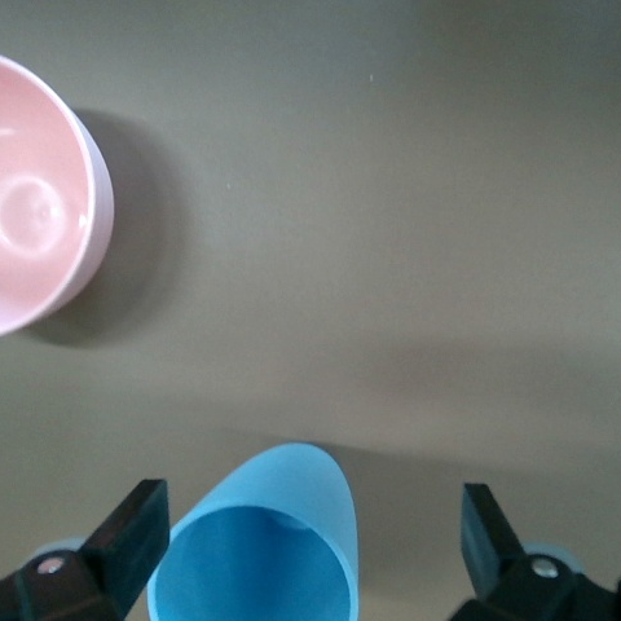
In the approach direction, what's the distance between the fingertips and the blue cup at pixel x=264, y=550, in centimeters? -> 10 cm
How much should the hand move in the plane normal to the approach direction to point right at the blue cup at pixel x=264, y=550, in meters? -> left: 0.04 m / down: 0.08 m
